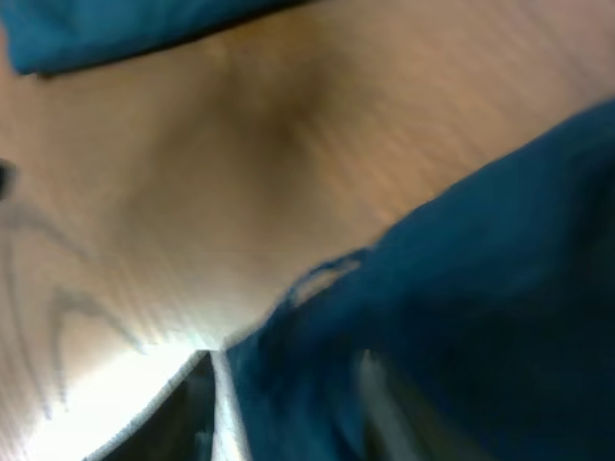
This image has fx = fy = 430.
[request] Point (430, 153) and point (339, 435): which one is nearer to the camera?
[reply] Point (339, 435).
[request] Point (83, 54) is how far from the camera?
[reply] 0.341 meters.
[request] How much further from the camera does point (549, 126) appear to be than point (185, 385)?
[reply] 0.255 meters.
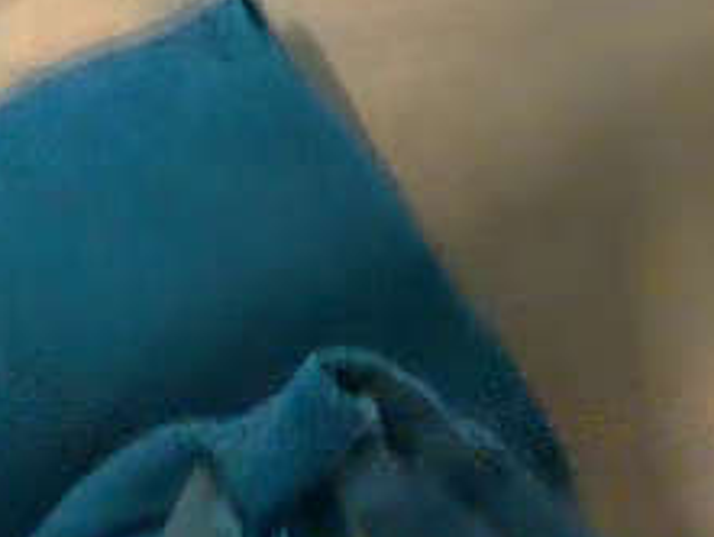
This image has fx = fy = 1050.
[request] Point (40, 1) and point (693, 515): which one is nearer to the camera?
[reply] Point (693, 515).
[request] Point (88, 357) is how far from the camera?
[reply] 0.400 meters.
